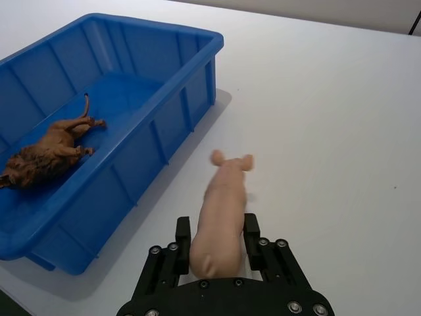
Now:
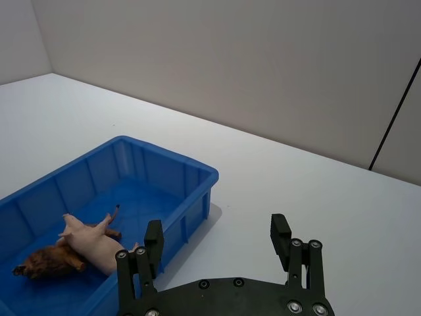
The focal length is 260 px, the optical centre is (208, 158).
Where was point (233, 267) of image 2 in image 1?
[252, 152]
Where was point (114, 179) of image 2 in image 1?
[94, 75]
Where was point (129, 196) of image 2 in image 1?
[116, 92]
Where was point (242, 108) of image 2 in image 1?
out of view
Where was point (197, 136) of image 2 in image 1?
[191, 22]
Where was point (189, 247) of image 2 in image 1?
[195, 136]
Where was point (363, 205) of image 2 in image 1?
[406, 73]
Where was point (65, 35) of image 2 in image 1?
out of view
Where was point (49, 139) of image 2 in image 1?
[12, 45]
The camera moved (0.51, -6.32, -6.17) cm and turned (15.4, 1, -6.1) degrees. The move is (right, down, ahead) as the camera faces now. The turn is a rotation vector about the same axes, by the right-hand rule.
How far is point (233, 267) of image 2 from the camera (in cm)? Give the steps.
Match in image 1: (252, 152)
Lens distortion: small
Without the rotation = (252, 152) rotated by (-15.4, -1, 6.1) degrees = (245, 228)
Disparity in y = 228 - 267 = -39 px
Pixels from centre = 228 - 158 = 70 px
Depth = (focal length * move down - pixels from centre * move ahead) / disparity = (260 * (-6.32) - 70 * (-6.17)) / (-39) = (-1643.2 - (-431.9)) / (-39) = -1211.3 / (-39) = 31.1 cm
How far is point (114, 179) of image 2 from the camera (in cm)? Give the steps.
Match in image 1: (94, 75)
Lens distortion: small
Without the rotation = (94, 75) rotated by (-15.4, -1, 6.1) degrees = (100, 136)
Disparity in y = 136 - 179 = -43 px
Pixels from centre = 136 - 158 = -22 px
Depth = (focal length * move down - pixels from centre * move ahead) / disparity = (260 * (-6.32) - (-22) * (-6.17)) / (-43) = (-1643.2 - 135.74) / (-43) = -1778.94 / (-43) = 41.4 cm
